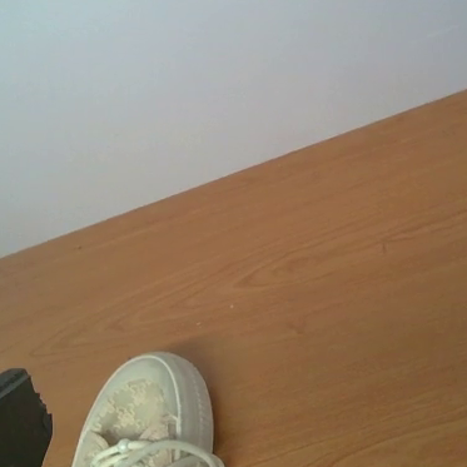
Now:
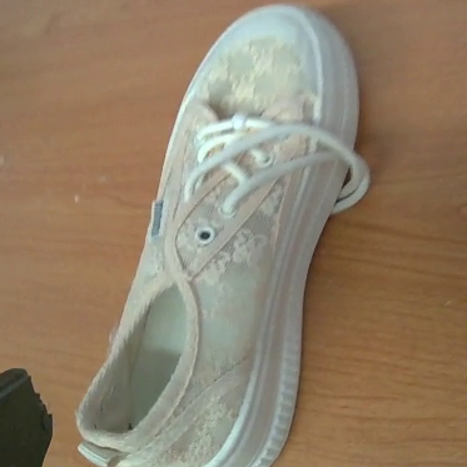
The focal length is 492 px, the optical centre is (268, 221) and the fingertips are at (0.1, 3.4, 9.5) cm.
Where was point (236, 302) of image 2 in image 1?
out of view
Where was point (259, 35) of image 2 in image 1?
[134, 378]
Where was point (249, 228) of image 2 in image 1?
out of view
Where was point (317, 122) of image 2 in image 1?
[179, 435]
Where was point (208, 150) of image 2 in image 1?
out of view
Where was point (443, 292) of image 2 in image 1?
out of view
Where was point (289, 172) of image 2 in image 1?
out of view
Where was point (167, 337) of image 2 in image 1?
out of view
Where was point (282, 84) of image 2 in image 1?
[153, 411]
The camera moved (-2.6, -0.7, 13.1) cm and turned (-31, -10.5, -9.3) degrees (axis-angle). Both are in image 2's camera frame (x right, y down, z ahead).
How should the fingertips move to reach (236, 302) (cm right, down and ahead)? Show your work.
Match in image 1: out of view, so can't triangulate
Depth by eye ≈ 19.9 cm
Right of the camera = (x − centre x) × depth ÷ focal length = (236 − 268) × 19.9 ÷ 492 = -1.3 cm
Down from the camera = (y − centre y) × depth ÷ focal length = (302 − 221) × 19.9 ÷ 492 = 3.3 cm
From the fingertips = (right, down, depth) − fingertips = (-1.3, 3.3, 19.9) − (0.1, 3.4, 9.5) = (-1.4, -0.1, 10.4) cm
Between the fingers? no
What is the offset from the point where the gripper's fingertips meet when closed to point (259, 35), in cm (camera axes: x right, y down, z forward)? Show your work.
Match in image 1: (134, 378)
Lens distortion: small
With the camera's turn undone = (134, 378) rotated by (31, 10.5, 9.3) degrees = (229, 89)
Parallax in y = 89 − 35 = 54 px
Pixels from centre = 89 − 221 = -132 px
Depth = (focal length × move down − pixels from centre × move ahead) ÷ parallax = (492 × (-0.7) − (-132) × 13.1) ÷ 54 = (-344.4 − (-1729.2)) ÷ 54 = 1384.8 ÷ 54 = 25.6 cm
Right of the camera = (x − centre x) × depth ÷ focal length = (259 − 268) × 25.6 ÷ 492 = -0.5 cm
Down from the camera = (y − centre y) × depth ÷ focal length = (35 − 221) × 25.6 ÷ 492 = -9.7 cm
From the fingertips = (right, down, depth) − fingertips = (-0.5, -9.7, 25.6) − (0.1, 3.4, 9.5) = (-0.6, -13.1, 16.1) cm
Between the fingers? no
